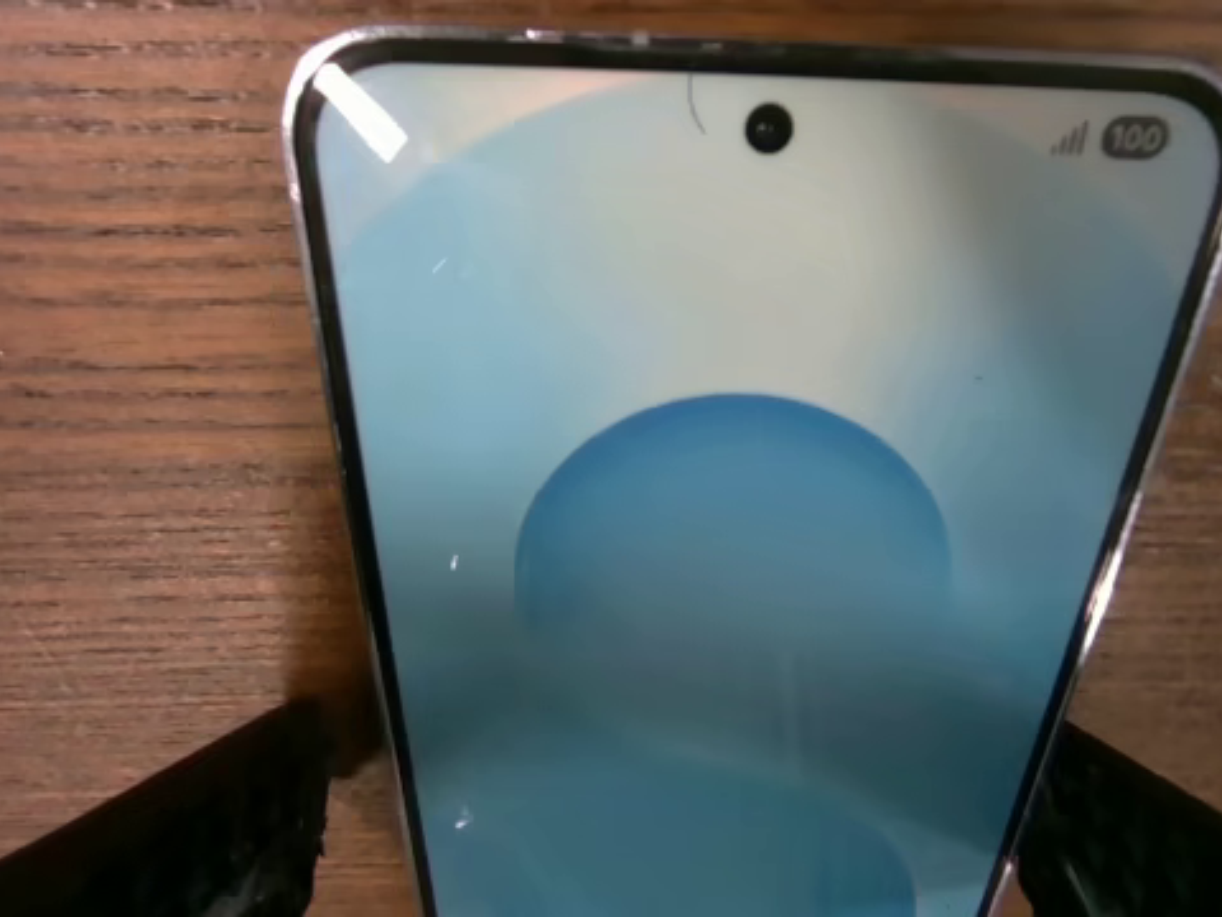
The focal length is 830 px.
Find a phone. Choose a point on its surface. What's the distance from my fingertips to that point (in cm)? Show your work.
Where the fingertips would meet: at (670, 754), depth ~ 9.5 cm
Phone: at (759, 296), depth ~ 6.6 cm
Ahead = object depth - fingertip depth = 6.6 - 9.5 = -2.9 cm
Right of the fingertips ~ 0.7 cm
Down from the fingertips ~ -4.7 cm
Distance = sqrt(ahead**2 + right**2 + down**2) = sqrt((-2.9)**2 + 0.7**2 + (-4.7)**2) = 5.6 cm
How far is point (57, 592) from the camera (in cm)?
8.5
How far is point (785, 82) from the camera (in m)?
0.060
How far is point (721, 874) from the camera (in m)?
0.094
